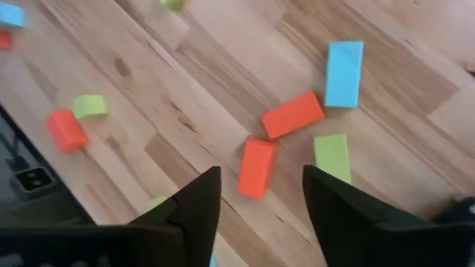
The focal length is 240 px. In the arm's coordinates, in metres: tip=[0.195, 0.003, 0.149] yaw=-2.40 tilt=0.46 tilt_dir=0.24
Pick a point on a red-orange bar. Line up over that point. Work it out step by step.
Red-orange bar: pixel (299, 112)
Where the gripper would land: (314, 131)
Offset right in the picture: about -0.013 m
Offset up in the picture: about 0.021 m
Picture right, in the arm's axes = (cos(yaw), sin(yaw)) = (cos(-2.40), sin(-2.40)) = (-0.737, -0.675)
Picture up, in the arm's axes = (-sin(yaw), cos(yaw)) = (0.675, -0.737)
Move = offset right * picture right + offset up * picture up = -0.013 * (-0.737, -0.675) + 0.021 * (0.675, -0.737) = (0.024, -0.007) m
Goal = tip + move = (0.195, 0.003) + (0.024, -0.007) = (0.219, -0.004) m
Length of the move = sqrt(0.024^2 + (-0.007)^2) = 0.025 m
Already lined up (within 0.02 m)? 0.025 >= 0.02, so no
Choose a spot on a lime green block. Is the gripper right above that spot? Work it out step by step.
Lime green block: pixel (332, 158)
Where the gripper would land: (314, 131)
Offset right in the picture: about 0.022 m
Offset up in the picture: about -0.020 m
Picture right, in the arm's axes = (cos(yaw), sin(yaw)) = (cos(-2.40), sin(-2.40)) = (-0.737, -0.675)
Picture up, in the arm's axes = (-sin(yaw), cos(yaw)) = (0.675, -0.737)
Move = offset right * picture right + offset up * picture up = 0.022 * (-0.737, -0.675) + (-0.020) * (0.675, -0.737) = (-0.030, 0.000) m
Goal = tip + move = (0.195, 0.003) + (-0.030, 0.000) = (0.165, 0.003) m
Length of the move = sqrt((-0.030)^2 + 0.000^2) = 0.030 m
Lined up (within 0.02 m)? 0.030 >= 0.02, so no
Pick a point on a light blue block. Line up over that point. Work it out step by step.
Light blue block: pixel (345, 54)
Where the gripper would land: (314, 131)
Offset right in the picture: about 0.028 m
Offset up in the picture: about 0.076 m
Picture right, in the arm's axes = (cos(yaw), sin(yaw)) = (cos(-2.40), sin(-2.40)) = (-0.737, -0.675)
Picture up, in the arm's axes = (-sin(yaw), cos(yaw)) = (0.675, -0.737)
Move = offset right * picture right + offset up * picture up = 0.028 * (-0.737, -0.675) + 0.076 * (0.675, -0.737) = (0.031, -0.075) m
Goal = tip + move = (0.195, 0.003) + (0.031, -0.075) = (0.226, -0.072) m
Length of the move = sqrt(0.031^2 + (-0.075)^2) = 0.081 m
Already lined up (within 0.02 m)? 0.081 >= 0.02, so no
